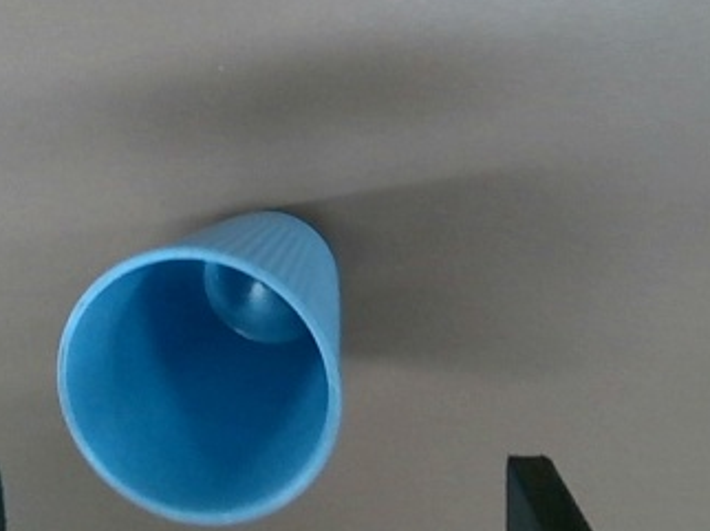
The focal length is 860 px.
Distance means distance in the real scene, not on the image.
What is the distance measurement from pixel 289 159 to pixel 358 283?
0.188 ft

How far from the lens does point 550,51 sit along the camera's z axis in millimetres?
318

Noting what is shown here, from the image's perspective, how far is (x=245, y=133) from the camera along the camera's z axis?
33.7 centimetres

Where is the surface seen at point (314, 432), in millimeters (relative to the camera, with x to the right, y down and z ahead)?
(-12, 49, 259)

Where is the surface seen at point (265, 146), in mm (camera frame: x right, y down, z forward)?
(-36, -48, 338)

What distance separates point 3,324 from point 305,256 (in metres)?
0.158

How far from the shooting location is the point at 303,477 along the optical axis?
9.59 inches

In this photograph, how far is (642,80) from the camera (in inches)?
12.54

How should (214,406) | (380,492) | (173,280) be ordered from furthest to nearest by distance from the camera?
(380,492), (173,280), (214,406)

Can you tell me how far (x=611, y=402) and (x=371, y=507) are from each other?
110 millimetres

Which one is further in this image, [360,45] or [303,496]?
[303,496]

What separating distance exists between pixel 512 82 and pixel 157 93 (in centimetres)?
14.0

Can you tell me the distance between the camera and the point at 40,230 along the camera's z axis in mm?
357

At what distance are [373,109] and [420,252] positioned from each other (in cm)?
6.0

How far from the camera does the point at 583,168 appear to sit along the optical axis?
0.330 metres

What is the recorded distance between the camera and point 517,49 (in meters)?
0.319

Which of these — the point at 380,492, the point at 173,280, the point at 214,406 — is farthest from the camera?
the point at 380,492

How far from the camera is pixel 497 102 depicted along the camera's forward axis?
32.5cm

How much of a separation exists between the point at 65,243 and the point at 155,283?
6.5 centimetres

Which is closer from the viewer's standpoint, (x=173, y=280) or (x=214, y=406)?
(x=214, y=406)

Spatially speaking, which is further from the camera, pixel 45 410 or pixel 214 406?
pixel 45 410

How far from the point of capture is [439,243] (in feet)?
1.127

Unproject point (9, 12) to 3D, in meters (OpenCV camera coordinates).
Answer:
(-0.141, -0.103, 0.331)
